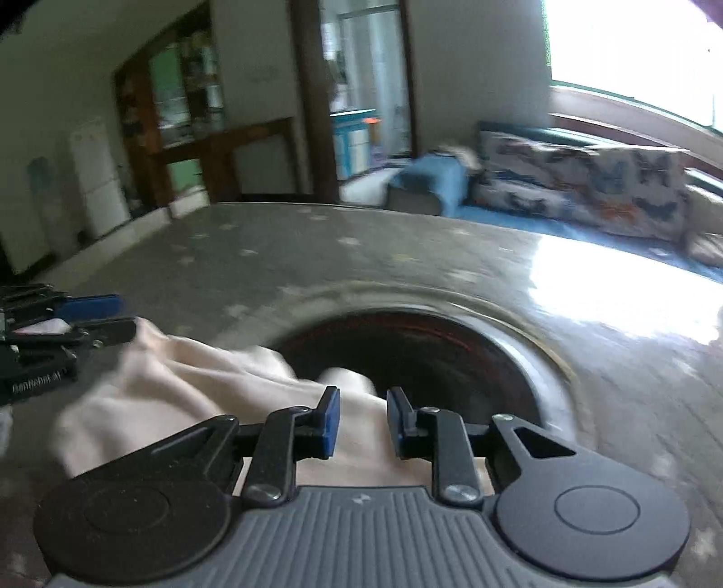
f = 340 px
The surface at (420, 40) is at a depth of 1387 mm.
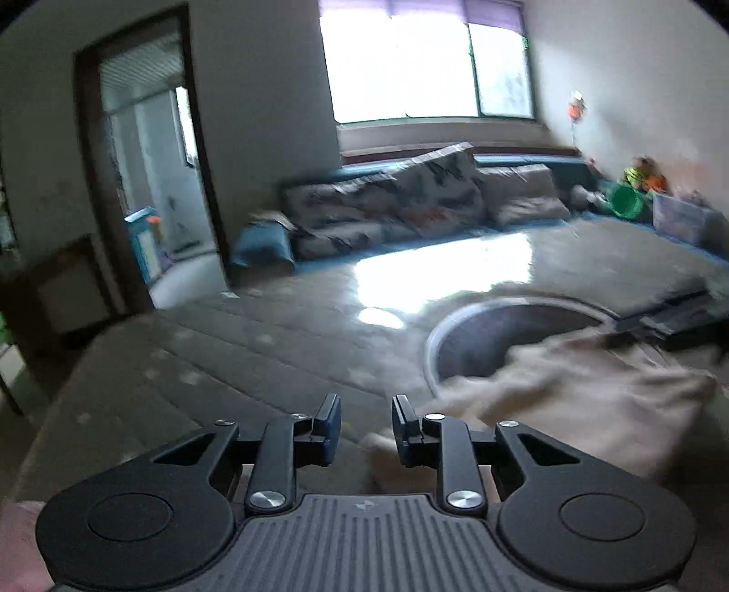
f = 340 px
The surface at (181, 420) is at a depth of 277 mm.
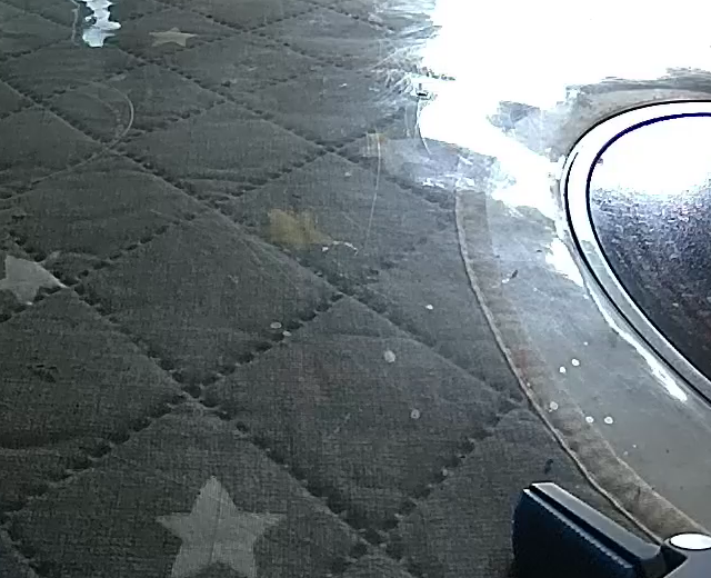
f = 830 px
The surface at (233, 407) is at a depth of 179 mm.
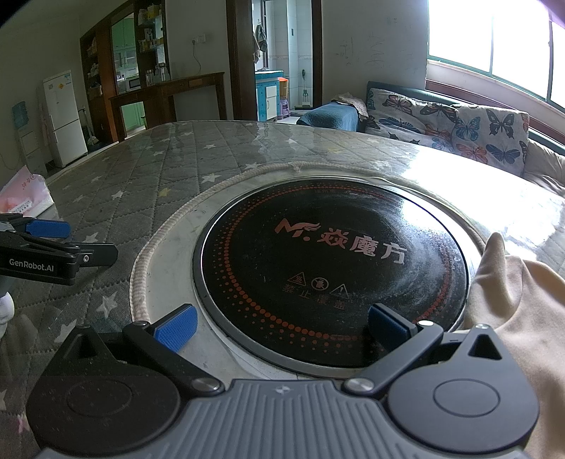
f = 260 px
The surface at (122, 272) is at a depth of 185 mm.
